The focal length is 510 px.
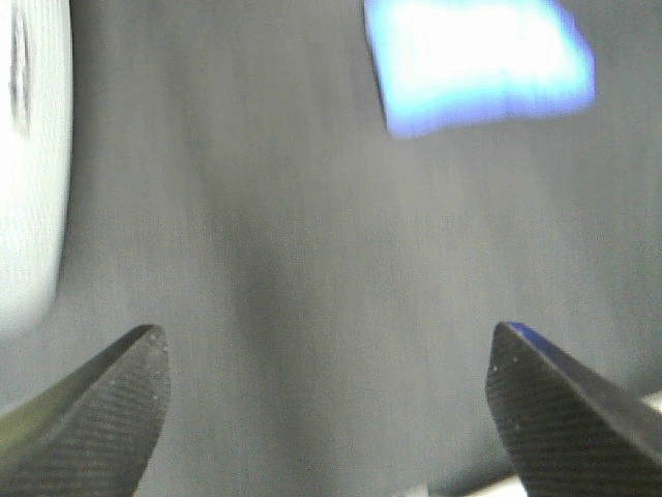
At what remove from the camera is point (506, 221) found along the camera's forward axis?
0.45 metres

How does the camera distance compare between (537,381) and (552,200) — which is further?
(552,200)

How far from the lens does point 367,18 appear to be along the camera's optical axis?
438mm

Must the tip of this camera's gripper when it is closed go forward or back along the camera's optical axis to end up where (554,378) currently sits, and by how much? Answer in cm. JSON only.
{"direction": "back", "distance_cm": 2.9}

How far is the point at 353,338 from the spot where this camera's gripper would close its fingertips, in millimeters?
311

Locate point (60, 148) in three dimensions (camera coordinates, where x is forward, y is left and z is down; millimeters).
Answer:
(378, 197, -57)

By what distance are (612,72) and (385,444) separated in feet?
1.29

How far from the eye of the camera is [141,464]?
0.343ft

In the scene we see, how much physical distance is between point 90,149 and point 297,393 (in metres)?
0.26

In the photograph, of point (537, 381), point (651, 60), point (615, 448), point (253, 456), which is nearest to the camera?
point (615, 448)

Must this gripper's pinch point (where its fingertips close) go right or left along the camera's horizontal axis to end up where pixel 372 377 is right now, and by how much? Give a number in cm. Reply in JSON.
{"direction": "right", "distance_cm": 3.6}

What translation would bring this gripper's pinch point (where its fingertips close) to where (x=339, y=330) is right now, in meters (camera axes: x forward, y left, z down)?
(0.303, -0.009, 0.056)

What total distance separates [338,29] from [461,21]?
0.347ft

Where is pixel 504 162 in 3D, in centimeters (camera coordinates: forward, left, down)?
(45.9, -15.7, -5.7)

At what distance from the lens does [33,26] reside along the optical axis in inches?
13.14

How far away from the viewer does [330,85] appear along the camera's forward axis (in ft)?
1.47

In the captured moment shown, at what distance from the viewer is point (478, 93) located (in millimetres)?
418

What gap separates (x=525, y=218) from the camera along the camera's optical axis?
1.494 feet

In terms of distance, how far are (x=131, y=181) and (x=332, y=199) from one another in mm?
165

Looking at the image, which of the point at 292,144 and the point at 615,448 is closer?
the point at 615,448

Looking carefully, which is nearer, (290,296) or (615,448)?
(615,448)

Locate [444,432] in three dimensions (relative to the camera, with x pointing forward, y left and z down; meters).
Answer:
(0.425, -0.095, 0.171)

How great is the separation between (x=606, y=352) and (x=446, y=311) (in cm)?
14.7

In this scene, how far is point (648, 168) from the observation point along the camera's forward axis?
0.47 metres

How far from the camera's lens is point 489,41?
1.358 feet

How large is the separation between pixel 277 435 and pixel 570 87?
0.39 meters

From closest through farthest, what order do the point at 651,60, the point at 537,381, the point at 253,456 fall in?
the point at 537,381 < the point at 253,456 < the point at 651,60
